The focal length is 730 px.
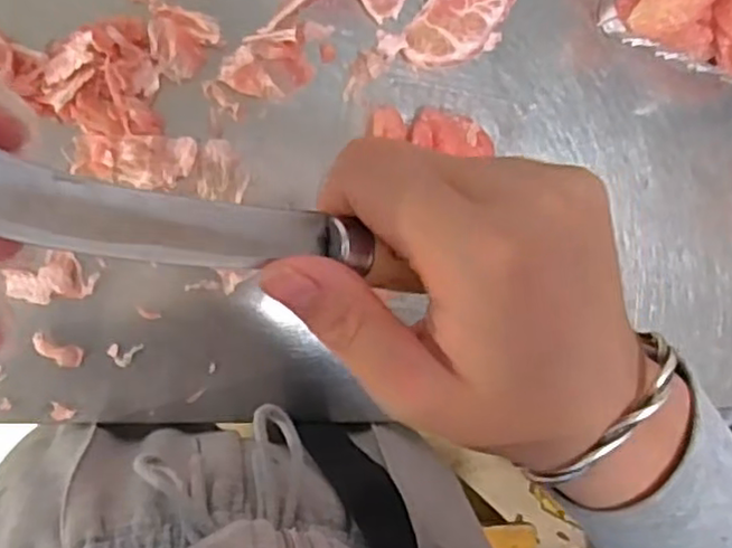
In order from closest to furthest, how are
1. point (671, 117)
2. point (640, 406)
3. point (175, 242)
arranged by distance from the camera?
1. point (175, 242)
2. point (640, 406)
3. point (671, 117)

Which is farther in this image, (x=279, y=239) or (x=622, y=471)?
(x=622, y=471)

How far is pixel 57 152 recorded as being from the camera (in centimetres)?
45.1

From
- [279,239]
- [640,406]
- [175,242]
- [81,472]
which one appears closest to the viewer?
[175,242]

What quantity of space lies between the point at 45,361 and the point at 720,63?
51.4 cm

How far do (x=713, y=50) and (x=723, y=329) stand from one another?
20.6cm

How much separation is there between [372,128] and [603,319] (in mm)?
302

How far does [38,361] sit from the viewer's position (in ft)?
1.520

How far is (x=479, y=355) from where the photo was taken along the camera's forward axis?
0.643 feet

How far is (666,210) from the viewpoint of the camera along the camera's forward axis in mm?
560

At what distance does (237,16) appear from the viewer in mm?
485

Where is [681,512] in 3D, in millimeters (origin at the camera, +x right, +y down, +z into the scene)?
(96, 73, 231)

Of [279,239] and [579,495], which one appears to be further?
[579,495]

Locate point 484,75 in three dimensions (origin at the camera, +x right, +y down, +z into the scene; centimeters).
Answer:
(8.3, -14.1, 52.4)

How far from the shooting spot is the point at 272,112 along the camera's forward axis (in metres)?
0.483

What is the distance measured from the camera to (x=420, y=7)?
50.2cm

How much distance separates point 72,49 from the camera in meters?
0.433

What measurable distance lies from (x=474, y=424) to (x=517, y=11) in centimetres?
40.1

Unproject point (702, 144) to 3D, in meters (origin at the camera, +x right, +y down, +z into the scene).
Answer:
(0.252, -0.098, 0.568)

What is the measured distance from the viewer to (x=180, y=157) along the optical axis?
463 millimetres

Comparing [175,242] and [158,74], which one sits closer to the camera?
[175,242]

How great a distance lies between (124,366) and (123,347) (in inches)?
0.51

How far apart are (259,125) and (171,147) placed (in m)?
0.060
